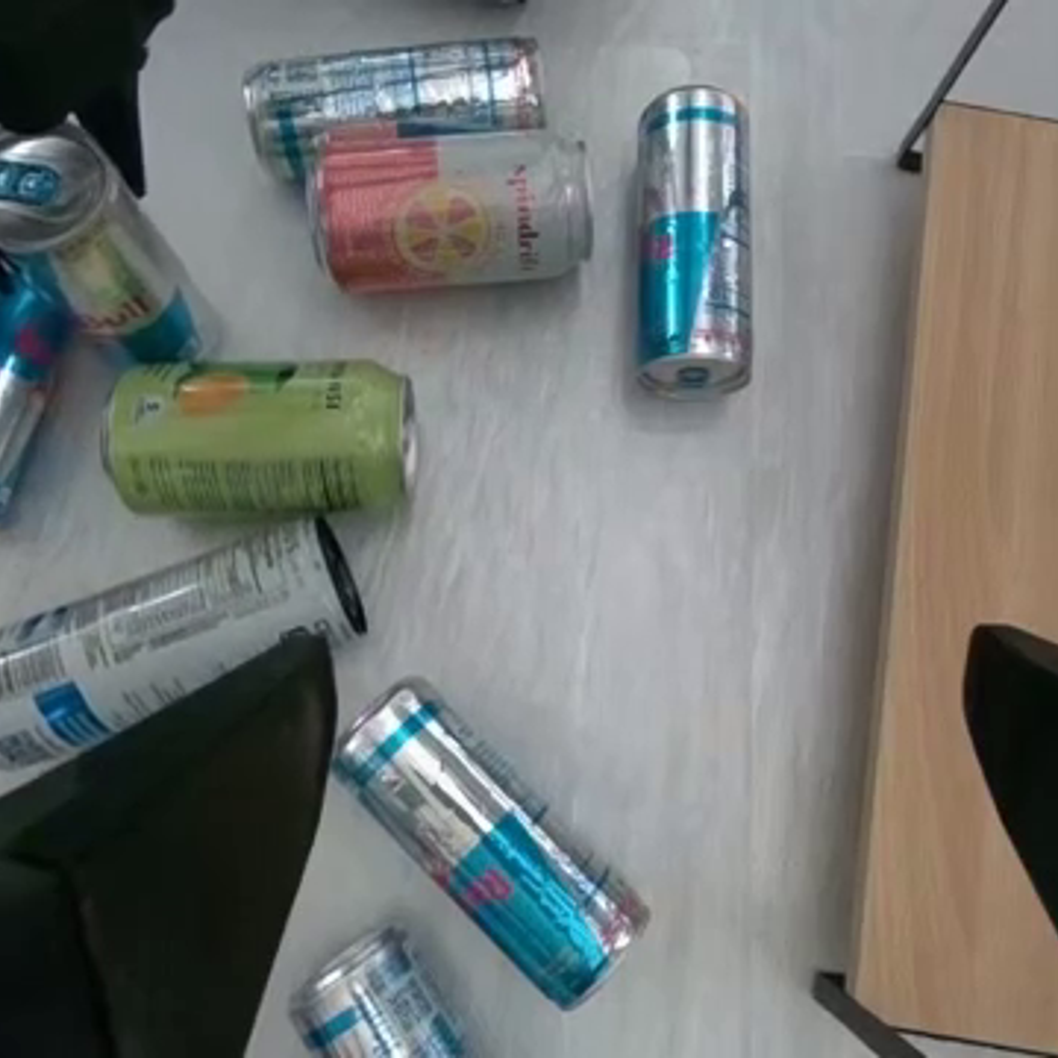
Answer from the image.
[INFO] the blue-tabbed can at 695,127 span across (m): 0.049
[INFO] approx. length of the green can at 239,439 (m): 0.127
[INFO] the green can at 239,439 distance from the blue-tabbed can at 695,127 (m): 0.247
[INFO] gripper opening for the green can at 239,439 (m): 0.061
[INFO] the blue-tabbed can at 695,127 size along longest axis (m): 0.143
